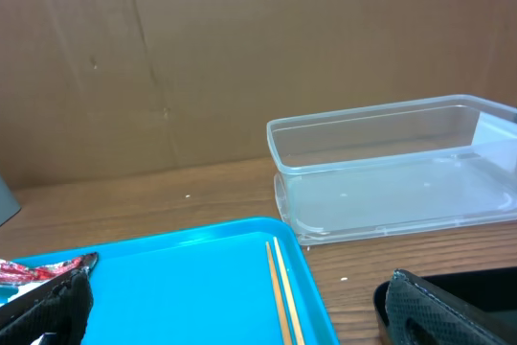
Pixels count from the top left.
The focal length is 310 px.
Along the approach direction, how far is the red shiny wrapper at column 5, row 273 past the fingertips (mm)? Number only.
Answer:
209
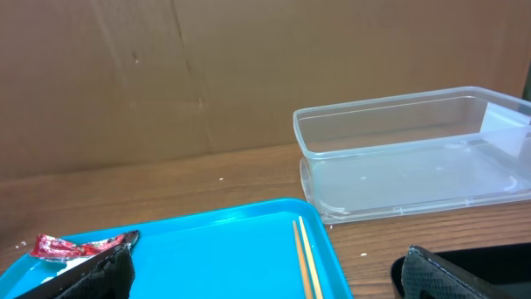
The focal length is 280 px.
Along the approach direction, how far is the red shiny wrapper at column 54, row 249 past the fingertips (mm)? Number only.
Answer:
209
